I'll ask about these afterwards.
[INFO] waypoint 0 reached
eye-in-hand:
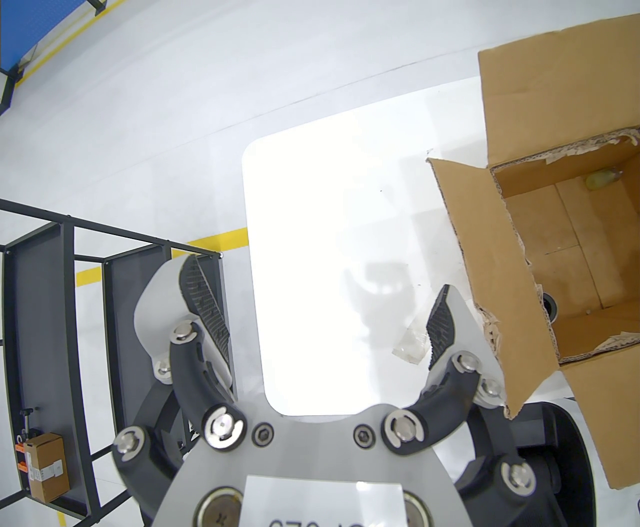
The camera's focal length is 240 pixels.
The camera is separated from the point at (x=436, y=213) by 0.43m.
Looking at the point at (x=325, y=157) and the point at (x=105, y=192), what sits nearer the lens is the point at (x=325, y=157).
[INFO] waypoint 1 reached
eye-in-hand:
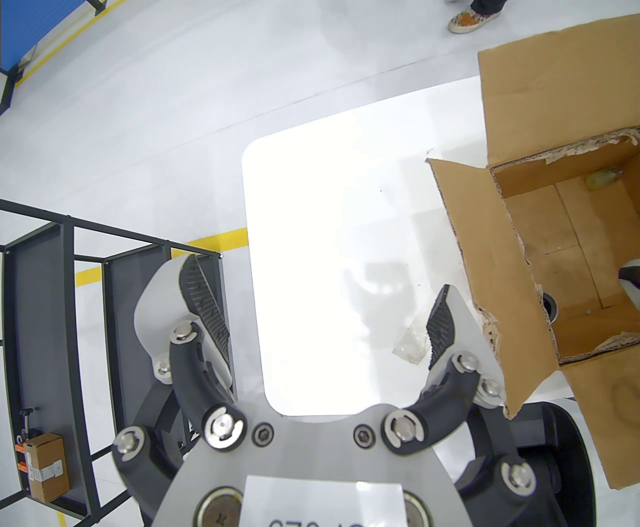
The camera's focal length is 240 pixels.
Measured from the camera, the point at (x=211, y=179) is 1.31m away.
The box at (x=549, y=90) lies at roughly 0.22m from the camera.
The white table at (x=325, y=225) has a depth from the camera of 0.48m.
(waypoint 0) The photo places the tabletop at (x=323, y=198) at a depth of 0.49m.
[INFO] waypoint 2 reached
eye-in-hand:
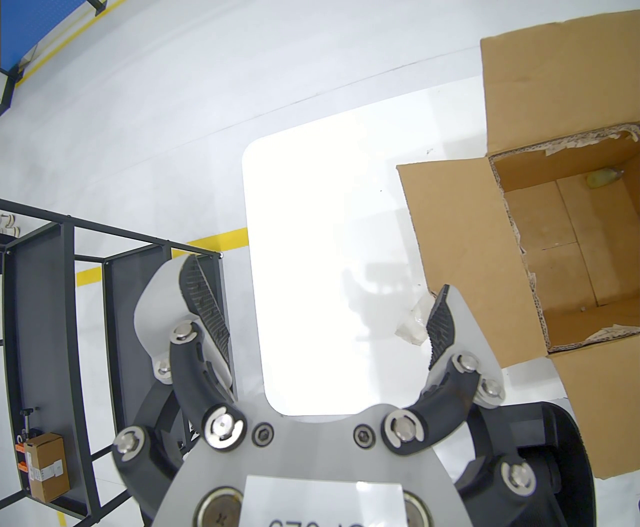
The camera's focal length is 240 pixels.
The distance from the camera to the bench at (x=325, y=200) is 0.49m.
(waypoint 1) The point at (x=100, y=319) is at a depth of 1.43m.
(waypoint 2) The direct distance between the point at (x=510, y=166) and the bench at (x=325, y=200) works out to 0.30m.
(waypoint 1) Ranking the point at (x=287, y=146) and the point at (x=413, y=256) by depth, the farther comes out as the point at (x=287, y=146).
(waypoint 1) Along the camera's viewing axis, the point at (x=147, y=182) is 1.44m out.
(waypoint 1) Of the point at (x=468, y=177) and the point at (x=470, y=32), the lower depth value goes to the point at (x=468, y=177).
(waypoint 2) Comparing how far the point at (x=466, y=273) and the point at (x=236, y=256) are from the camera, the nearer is the point at (x=466, y=273).
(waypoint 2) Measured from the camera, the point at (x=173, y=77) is 1.49m away.
